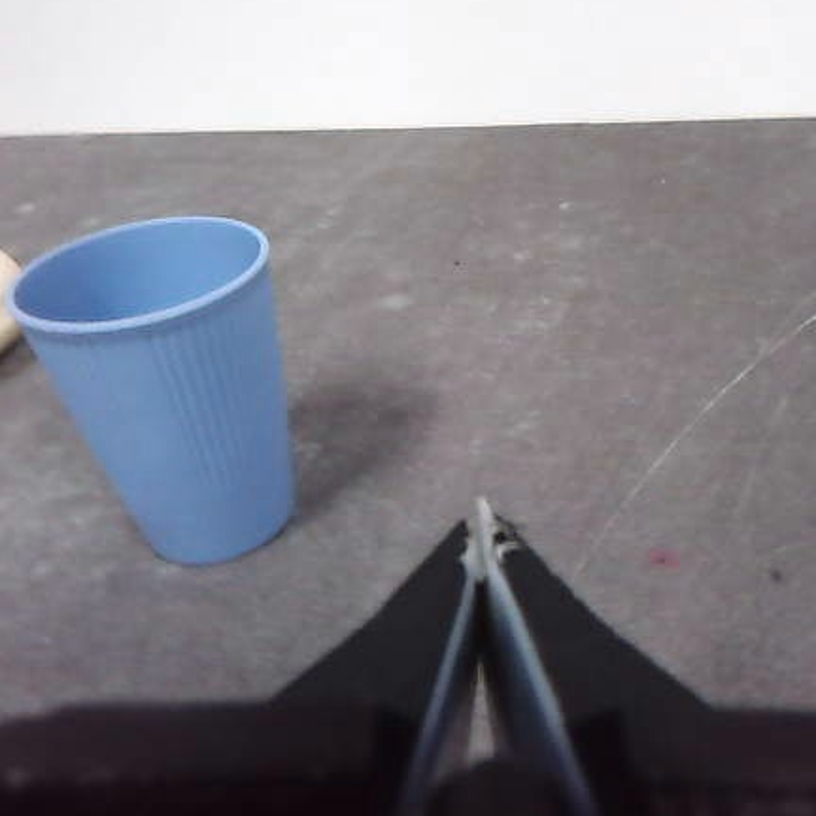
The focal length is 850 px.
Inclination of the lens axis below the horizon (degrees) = 34
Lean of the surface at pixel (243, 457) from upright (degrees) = 8
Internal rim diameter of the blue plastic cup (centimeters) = 7.8
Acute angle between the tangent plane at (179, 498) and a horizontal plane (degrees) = 83
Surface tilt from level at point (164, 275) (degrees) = 77
